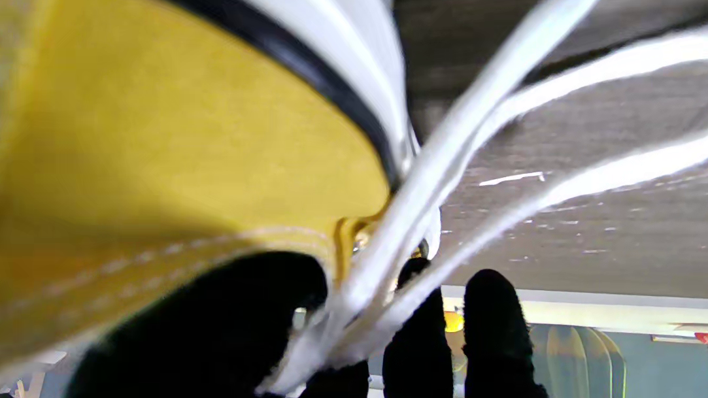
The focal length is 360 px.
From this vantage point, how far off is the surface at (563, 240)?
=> 23 cm
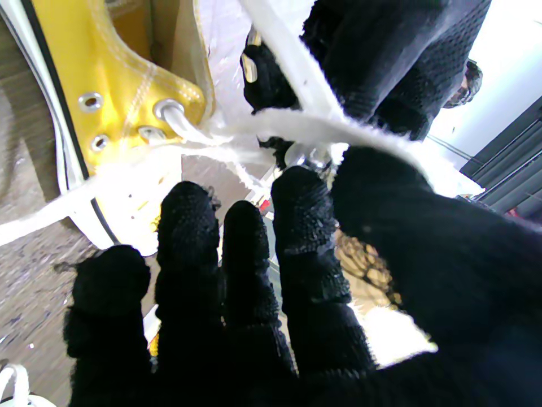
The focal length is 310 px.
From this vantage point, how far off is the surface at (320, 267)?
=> 11 cm
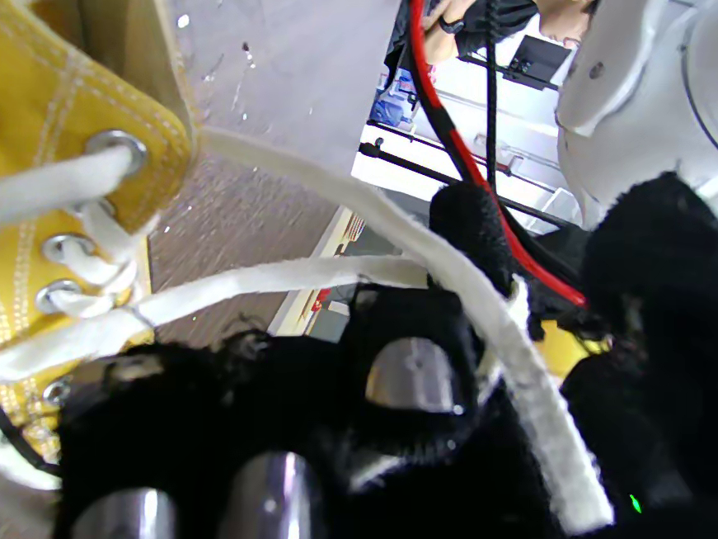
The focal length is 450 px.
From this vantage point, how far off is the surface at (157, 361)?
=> 7 cm
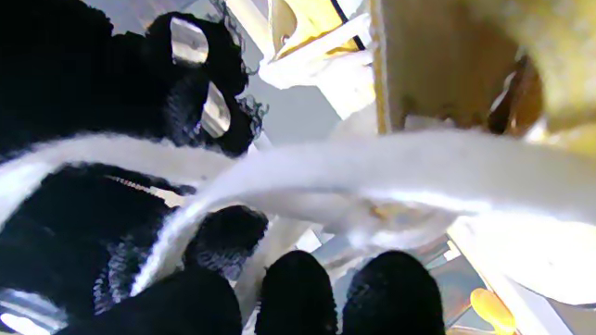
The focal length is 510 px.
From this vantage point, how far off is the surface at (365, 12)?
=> 30 cm
